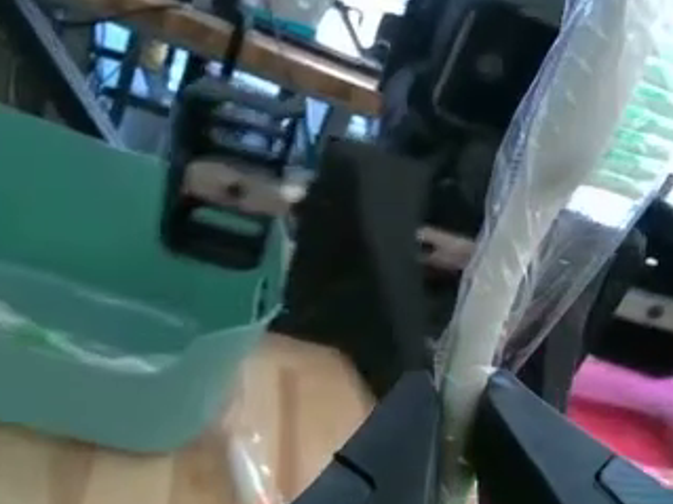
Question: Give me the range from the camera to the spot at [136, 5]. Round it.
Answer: approximately 143 centimeters

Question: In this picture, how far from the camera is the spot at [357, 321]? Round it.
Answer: approximately 18 centimeters

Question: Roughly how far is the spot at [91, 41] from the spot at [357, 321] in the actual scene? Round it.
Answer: approximately 146 centimeters

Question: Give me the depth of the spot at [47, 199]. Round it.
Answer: approximately 52 centimeters

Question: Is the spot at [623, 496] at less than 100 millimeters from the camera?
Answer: yes

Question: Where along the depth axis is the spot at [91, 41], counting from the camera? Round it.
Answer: approximately 148 centimeters

